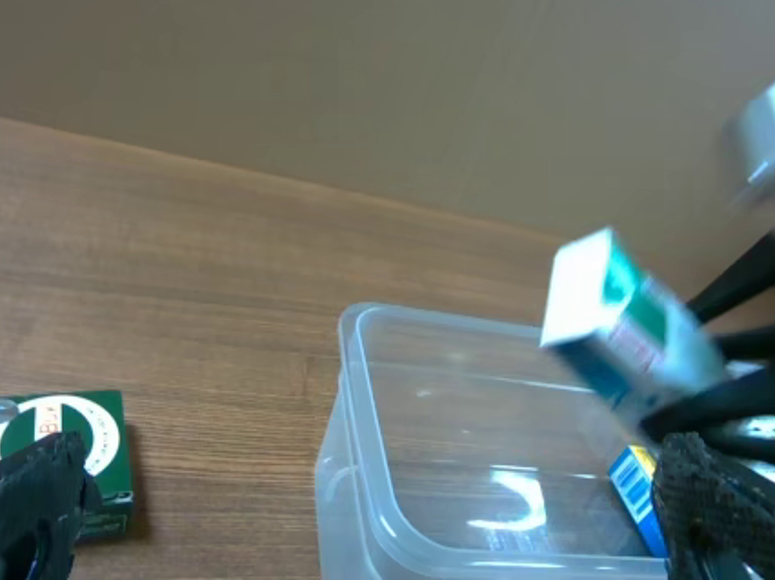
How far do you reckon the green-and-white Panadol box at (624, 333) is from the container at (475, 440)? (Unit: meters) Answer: 0.170
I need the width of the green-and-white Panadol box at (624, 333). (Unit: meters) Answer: 0.066
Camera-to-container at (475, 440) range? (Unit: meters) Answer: 0.349
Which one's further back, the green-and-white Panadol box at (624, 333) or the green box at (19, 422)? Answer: green box
